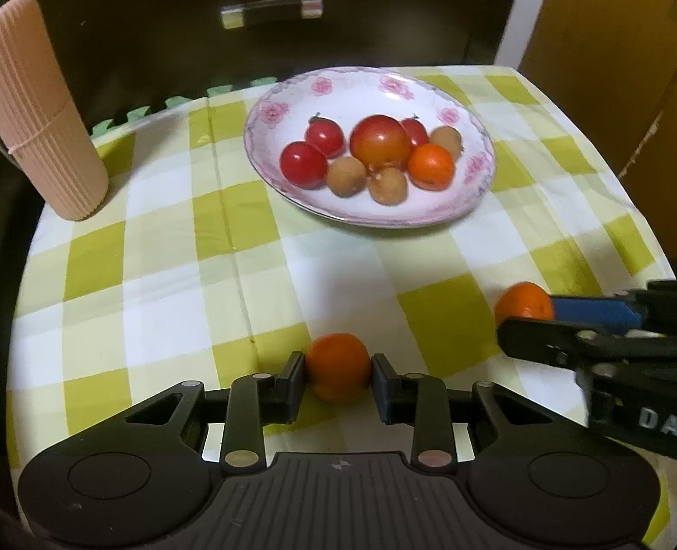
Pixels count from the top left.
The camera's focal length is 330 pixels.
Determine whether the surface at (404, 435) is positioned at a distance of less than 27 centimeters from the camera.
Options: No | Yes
Yes
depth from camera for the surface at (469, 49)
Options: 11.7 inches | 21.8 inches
11.7 inches
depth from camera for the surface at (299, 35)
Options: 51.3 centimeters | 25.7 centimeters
25.7 centimeters
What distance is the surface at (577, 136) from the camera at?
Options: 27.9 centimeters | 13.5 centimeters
27.9 centimeters
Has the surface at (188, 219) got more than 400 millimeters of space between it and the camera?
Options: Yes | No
No
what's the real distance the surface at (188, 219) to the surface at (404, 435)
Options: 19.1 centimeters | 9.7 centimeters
19.1 centimeters
